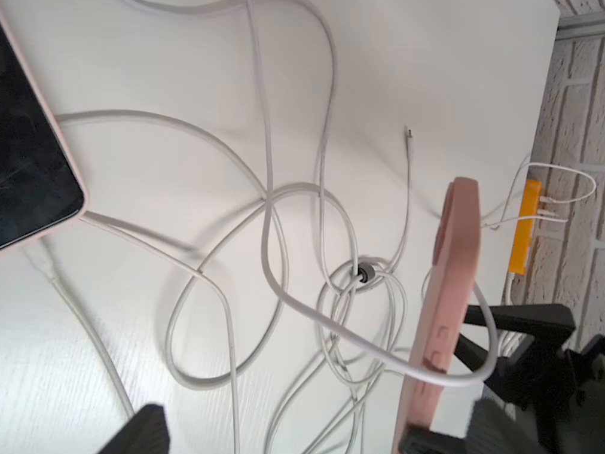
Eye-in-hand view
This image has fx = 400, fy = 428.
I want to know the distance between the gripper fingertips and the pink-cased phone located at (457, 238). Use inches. Approximately 3.3 inches.
